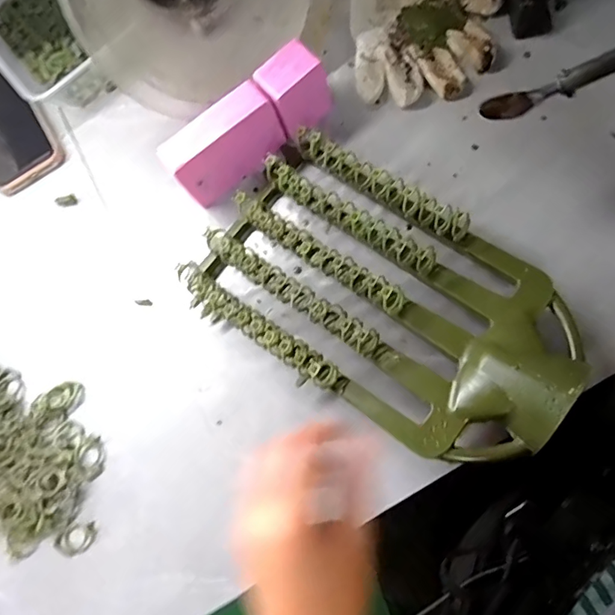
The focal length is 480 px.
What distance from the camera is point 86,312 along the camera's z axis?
1.634ft

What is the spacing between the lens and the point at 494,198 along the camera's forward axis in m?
0.446

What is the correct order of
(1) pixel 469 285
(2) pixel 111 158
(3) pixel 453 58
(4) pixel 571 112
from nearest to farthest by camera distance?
(1) pixel 469 285
(4) pixel 571 112
(3) pixel 453 58
(2) pixel 111 158

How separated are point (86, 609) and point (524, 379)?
40.7 cm

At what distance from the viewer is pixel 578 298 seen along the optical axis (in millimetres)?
404

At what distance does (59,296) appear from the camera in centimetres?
50.9

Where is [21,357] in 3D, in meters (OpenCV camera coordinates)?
(-0.275, 0.049, 0.495)

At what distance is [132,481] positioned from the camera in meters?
0.437

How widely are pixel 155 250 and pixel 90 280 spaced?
2.86 inches

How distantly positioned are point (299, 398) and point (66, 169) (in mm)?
357

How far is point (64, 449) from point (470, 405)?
0.355 m

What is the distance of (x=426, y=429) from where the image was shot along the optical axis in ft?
1.156

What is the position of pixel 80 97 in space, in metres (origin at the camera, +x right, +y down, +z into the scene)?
(-0.246, -0.230, 0.562)

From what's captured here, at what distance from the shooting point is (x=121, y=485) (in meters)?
0.439

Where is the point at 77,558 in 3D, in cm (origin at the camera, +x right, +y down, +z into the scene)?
(-19.7, 21.8, 43.0)

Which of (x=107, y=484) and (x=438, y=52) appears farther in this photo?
(x=438, y=52)

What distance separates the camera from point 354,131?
1.602 ft

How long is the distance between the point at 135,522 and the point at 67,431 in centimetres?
10.5

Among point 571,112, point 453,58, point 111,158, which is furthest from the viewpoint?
point 111,158

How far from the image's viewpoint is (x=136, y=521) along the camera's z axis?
1.409 feet

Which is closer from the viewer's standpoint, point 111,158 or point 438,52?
point 438,52

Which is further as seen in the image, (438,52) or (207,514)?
(438,52)

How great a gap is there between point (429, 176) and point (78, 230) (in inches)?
14.30
